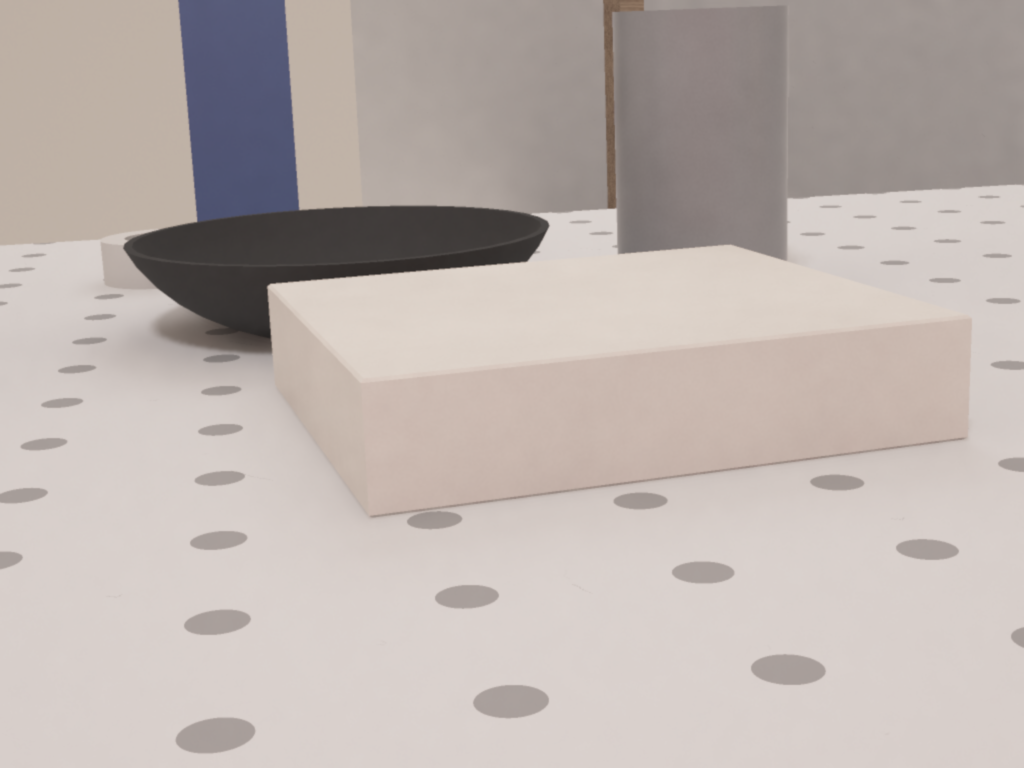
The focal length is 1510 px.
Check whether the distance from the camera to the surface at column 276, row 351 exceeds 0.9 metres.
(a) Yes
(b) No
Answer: (b) No
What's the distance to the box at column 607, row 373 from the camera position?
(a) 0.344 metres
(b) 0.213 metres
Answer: (a) 0.344 metres
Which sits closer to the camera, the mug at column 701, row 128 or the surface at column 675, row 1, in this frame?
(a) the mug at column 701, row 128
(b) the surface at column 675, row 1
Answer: (a) the mug at column 701, row 128
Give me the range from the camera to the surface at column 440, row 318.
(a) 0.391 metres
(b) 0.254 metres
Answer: (a) 0.391 metres
